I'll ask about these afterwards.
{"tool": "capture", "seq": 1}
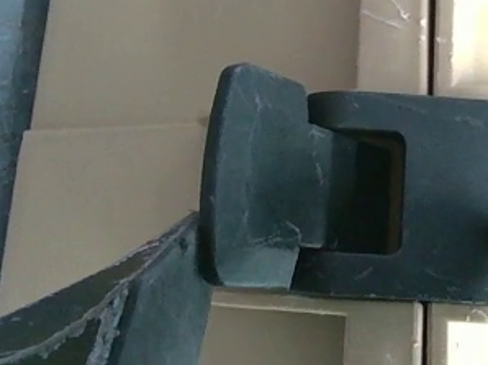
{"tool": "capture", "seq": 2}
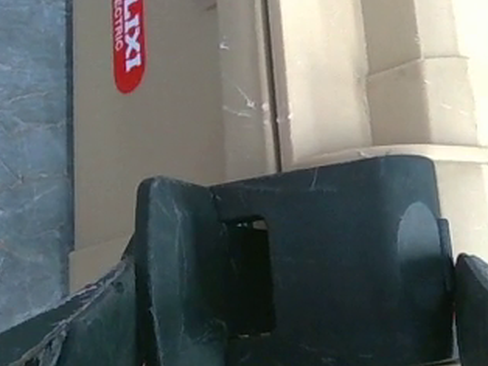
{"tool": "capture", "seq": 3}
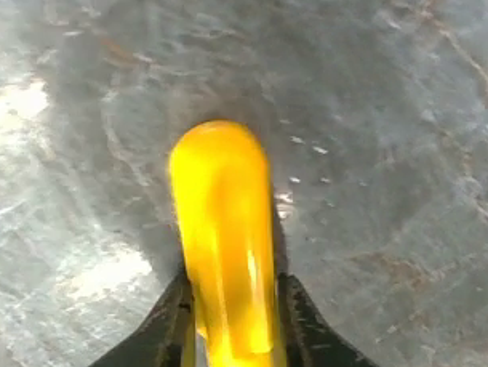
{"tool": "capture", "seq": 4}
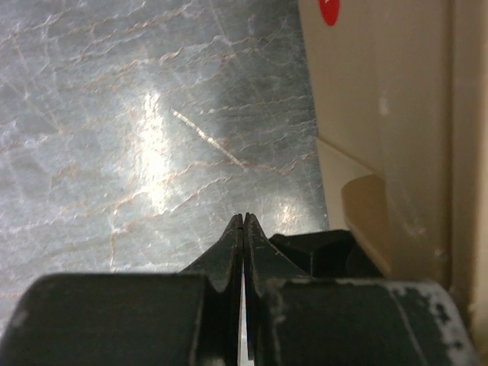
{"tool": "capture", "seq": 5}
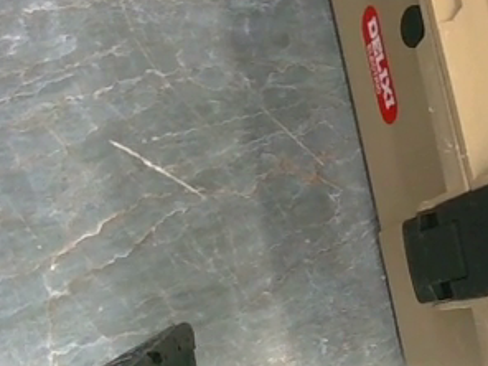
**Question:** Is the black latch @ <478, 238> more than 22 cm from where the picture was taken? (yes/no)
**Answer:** yes

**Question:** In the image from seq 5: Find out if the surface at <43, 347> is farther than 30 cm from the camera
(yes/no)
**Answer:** yes

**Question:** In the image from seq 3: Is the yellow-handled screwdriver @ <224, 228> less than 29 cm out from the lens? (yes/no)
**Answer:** yes

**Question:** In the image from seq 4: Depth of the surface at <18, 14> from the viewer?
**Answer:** Looking through the camera, the surface at <18, 14> is about 17.4 cm away.

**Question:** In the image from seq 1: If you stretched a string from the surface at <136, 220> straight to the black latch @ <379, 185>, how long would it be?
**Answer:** The real-world distance between the surface at <136, 220> and the black latch @ <379, 185> is approximately 9.0 cm.

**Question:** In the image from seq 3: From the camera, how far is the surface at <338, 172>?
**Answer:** Relative to the camera, the surface at <338, 172> sits at a depth of 13.7 cm.

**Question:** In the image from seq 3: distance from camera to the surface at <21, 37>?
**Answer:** The camera sees the surface at <21, 37> at a depth of 11.0 cm.

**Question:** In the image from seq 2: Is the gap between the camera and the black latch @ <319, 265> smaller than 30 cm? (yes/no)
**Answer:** yes

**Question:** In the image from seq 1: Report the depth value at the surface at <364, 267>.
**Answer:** From where the picture was taken, the surface at <364, 267> is about 15.1 cm away.

